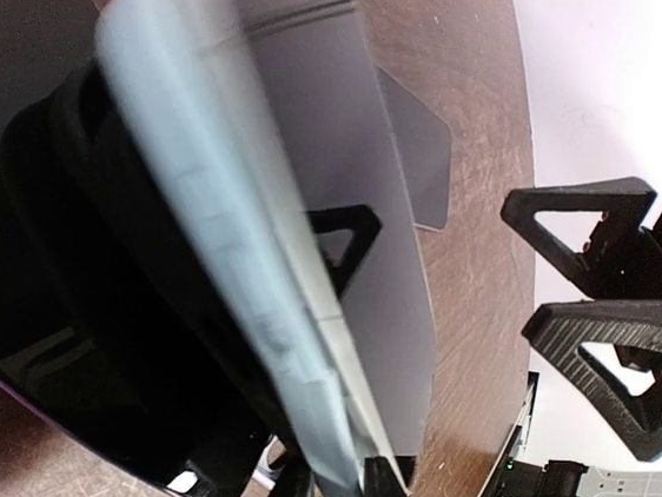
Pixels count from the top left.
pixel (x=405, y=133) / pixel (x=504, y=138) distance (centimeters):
25
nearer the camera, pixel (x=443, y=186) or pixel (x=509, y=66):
pixel (x=443, y=186)
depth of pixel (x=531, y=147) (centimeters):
51
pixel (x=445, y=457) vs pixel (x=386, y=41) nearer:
pixel (x=386, y=41)
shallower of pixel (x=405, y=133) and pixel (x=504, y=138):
pixel (x=405, y=133)
